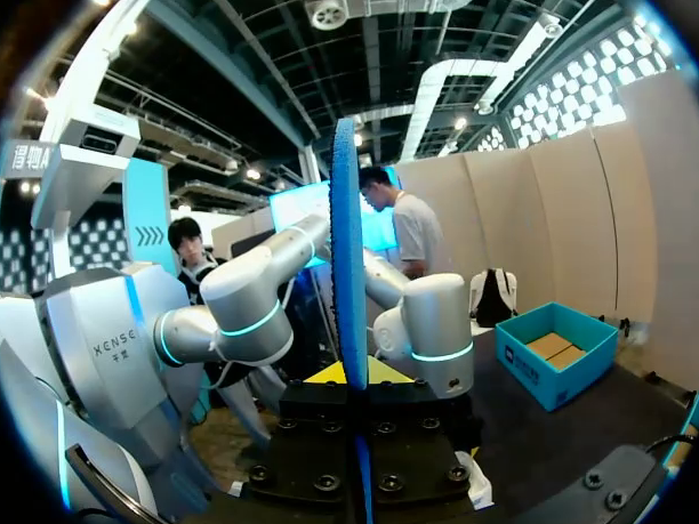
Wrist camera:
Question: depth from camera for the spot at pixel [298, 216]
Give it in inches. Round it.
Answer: That's 74 in.

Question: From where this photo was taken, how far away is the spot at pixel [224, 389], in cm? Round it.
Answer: Maybe 106 cm.

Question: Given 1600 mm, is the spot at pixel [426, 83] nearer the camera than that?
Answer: No.

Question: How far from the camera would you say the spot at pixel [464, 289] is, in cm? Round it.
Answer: That's 32 cm.

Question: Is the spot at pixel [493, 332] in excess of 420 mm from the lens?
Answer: Yes.

